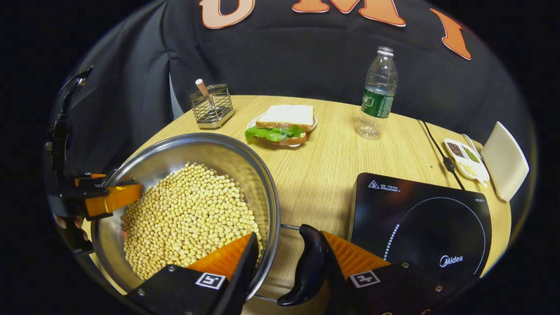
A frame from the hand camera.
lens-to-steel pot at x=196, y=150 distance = 231 mm.
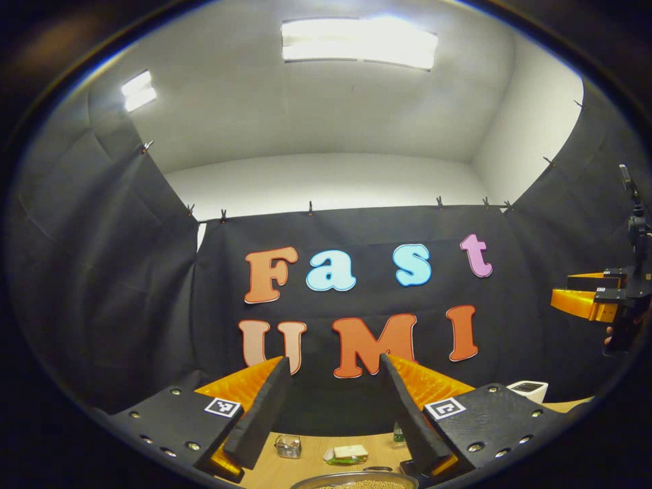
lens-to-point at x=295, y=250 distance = 1075 mm.
